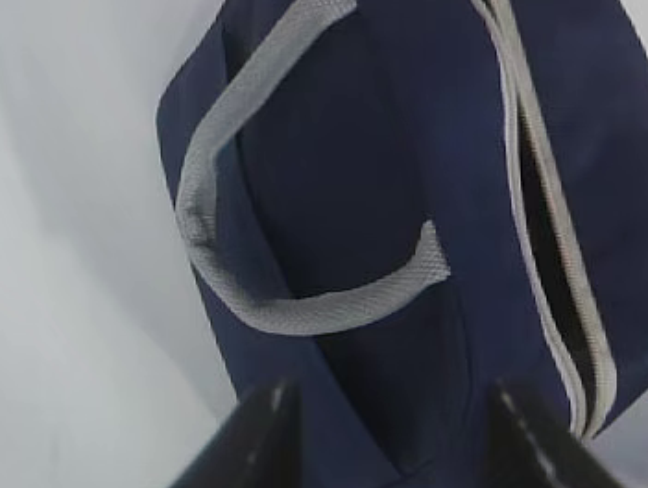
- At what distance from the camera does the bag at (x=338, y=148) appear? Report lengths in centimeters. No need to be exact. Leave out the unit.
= 34
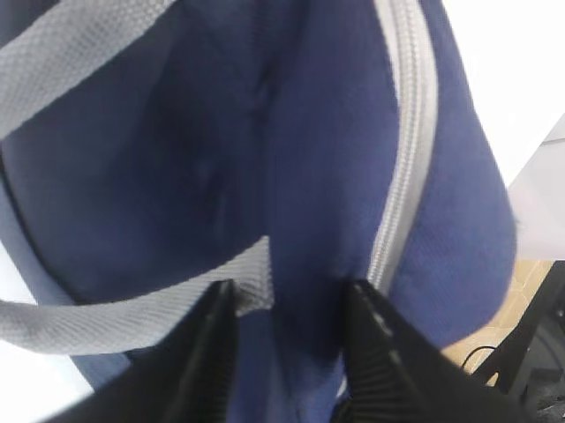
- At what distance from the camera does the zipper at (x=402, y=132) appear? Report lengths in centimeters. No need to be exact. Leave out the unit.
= 12
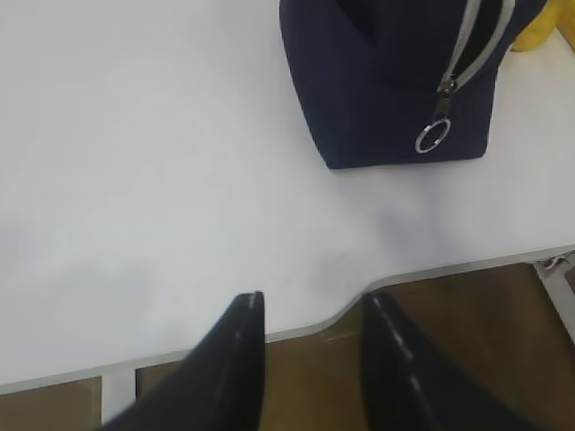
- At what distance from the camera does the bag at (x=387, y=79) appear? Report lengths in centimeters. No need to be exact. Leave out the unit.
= 32
